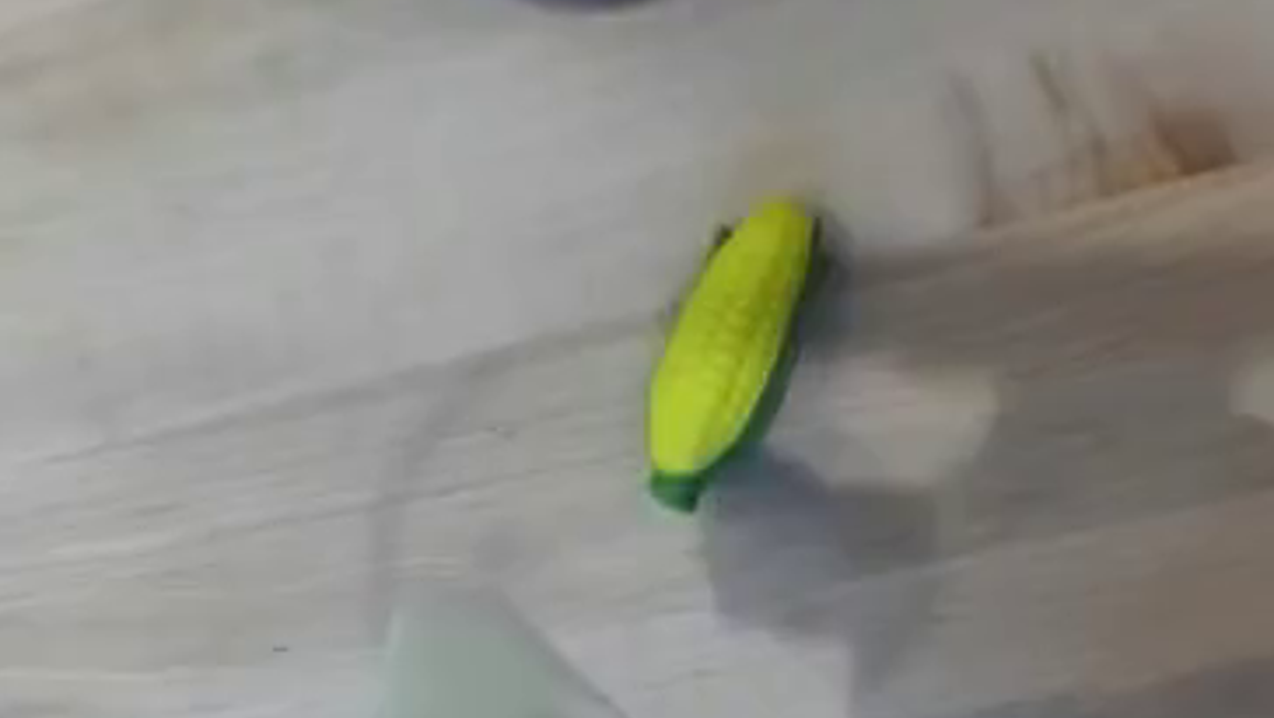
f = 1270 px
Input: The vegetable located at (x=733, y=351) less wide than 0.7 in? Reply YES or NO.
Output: NO.
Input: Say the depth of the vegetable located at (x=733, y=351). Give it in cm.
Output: I'd estimate 35.2 cm.
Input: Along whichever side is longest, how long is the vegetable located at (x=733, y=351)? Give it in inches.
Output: Approximately 3.6 in.
